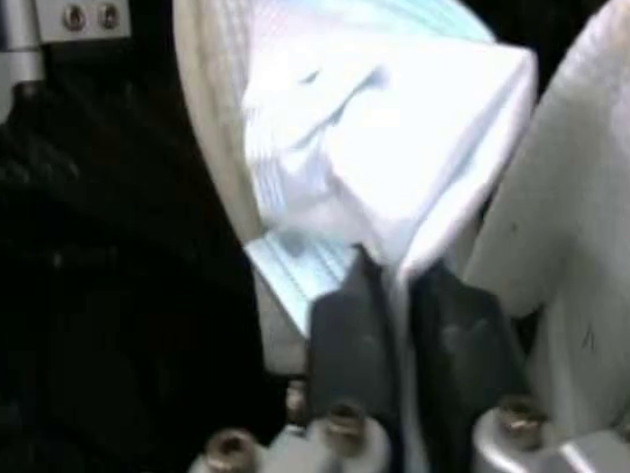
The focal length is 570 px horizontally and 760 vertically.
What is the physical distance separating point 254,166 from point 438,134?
4.8cm

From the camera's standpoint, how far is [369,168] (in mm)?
134

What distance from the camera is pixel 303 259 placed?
0.500ft

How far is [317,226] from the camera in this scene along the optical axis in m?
0.15

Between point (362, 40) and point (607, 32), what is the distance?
5.6cm

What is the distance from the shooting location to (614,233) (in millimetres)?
129

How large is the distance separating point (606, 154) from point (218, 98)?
10.5cm

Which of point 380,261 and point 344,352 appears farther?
point 380,261

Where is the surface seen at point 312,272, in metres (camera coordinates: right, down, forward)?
(0.000, 0.007, 0.151)

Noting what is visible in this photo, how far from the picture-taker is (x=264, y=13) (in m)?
0.16

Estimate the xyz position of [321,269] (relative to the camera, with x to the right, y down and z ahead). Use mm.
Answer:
(3, 7, 150)

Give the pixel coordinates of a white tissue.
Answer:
(368,134)

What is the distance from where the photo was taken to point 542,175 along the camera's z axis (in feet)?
0.43

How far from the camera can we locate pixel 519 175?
133mm

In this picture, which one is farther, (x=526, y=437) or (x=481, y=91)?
(x=481, y=91)

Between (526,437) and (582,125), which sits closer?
(526,437)

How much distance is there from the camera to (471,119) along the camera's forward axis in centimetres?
12.7

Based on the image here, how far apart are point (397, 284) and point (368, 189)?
0.060 ft
